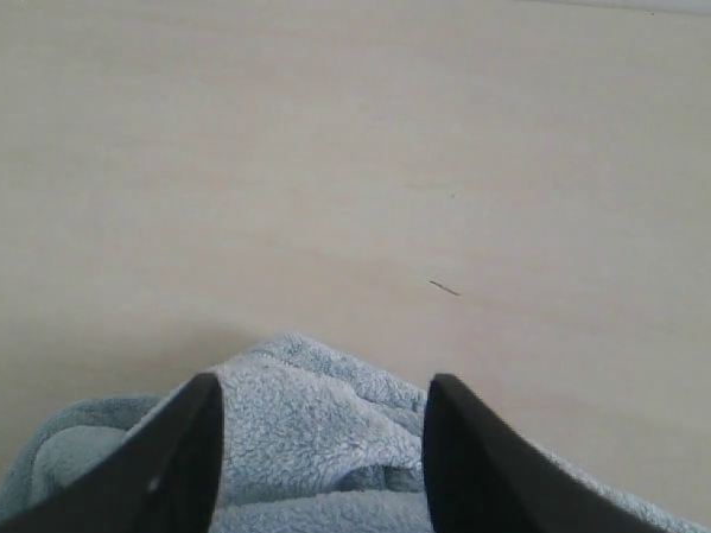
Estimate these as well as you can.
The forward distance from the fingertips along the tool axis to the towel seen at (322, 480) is 8 cm.
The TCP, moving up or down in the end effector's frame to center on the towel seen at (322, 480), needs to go 9 cm down.
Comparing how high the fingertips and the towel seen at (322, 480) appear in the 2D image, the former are higher.
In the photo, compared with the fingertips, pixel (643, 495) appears lower.
